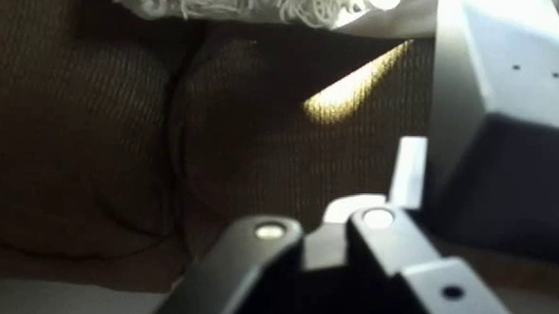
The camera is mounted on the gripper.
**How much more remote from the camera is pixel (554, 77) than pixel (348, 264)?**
4.1 cm

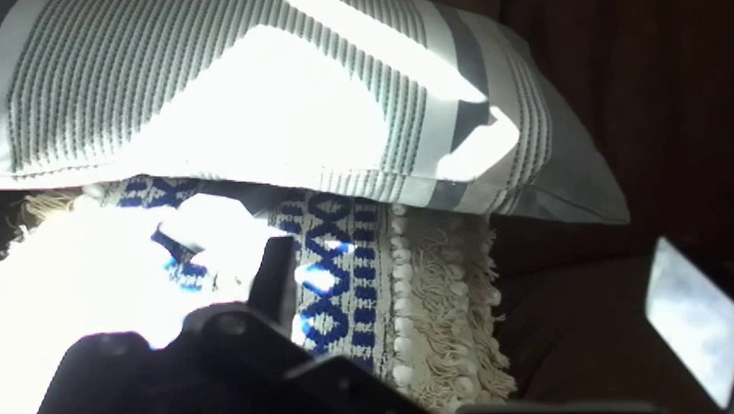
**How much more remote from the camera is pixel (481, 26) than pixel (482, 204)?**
9.3 cm

